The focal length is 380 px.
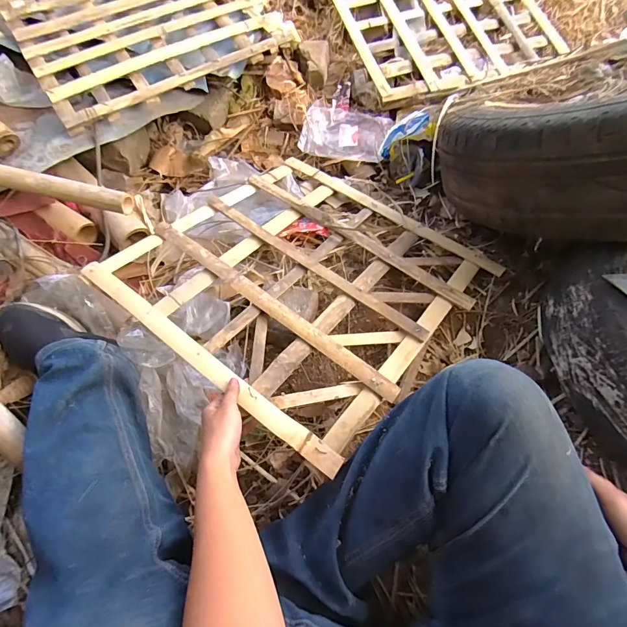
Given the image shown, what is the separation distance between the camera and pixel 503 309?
72.4cm

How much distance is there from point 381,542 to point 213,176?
82.3 centimetres

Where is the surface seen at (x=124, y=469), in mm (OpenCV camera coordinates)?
(-226, 187, 461)

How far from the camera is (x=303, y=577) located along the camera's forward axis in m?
0.46

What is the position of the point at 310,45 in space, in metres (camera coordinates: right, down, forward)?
(-0.008, -0.704, 1.012)

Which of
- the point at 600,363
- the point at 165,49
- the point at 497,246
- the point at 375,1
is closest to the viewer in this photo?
the point at 600,363

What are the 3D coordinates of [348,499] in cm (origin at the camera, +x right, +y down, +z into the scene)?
(4.2, 22.2, 46.1)

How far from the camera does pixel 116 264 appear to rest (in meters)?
0.68

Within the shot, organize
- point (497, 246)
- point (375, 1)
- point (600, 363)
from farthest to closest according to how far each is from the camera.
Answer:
point (375, 1) → point (497, 246) → point (600, 363)

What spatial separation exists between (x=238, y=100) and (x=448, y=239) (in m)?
0.66

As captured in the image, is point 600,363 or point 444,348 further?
point 444,348

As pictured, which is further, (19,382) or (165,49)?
(165,49)

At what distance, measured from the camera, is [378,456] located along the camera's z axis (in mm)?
450

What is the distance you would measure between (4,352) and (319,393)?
558 mm

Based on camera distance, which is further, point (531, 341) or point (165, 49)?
point (165, 49)

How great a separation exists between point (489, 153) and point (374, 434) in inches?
17.65

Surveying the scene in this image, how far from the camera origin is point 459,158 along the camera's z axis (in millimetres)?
648

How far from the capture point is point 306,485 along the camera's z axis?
0.59 meters

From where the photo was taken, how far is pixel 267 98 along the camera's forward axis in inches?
39.77

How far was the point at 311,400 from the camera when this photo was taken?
1.859 ft

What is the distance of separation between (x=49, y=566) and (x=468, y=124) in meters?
0.79

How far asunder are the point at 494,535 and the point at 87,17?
4.279 ft

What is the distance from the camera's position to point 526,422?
1.173 ft
